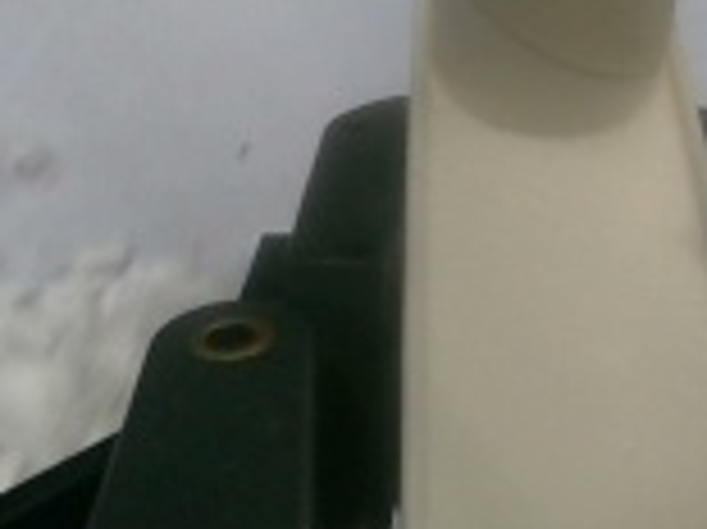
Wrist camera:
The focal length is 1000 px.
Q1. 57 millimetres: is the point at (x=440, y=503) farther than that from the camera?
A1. Yes.

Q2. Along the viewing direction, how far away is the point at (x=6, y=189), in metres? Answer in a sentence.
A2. Along the camera's viewing axis, the point at (x=6, y=189) is 0.227 metres out.

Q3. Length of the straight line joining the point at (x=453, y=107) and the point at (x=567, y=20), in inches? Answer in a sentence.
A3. In the real scene, the point at (x=453, y=107) and the point at (x=567, y=20) are separated by 0.5 inches, point to point.

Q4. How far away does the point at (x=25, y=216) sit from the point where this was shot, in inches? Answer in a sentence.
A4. The depth of the point at (x=25, y=216) is 8.8 inches.

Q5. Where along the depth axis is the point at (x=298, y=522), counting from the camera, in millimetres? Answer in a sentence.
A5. The depth of the point at (x=298, y=522) is 58 millimetres.

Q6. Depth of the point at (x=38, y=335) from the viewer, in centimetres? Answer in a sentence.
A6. The estimated depth of the point at (x=38, y=335) from the camera is 20.7 centimetres.

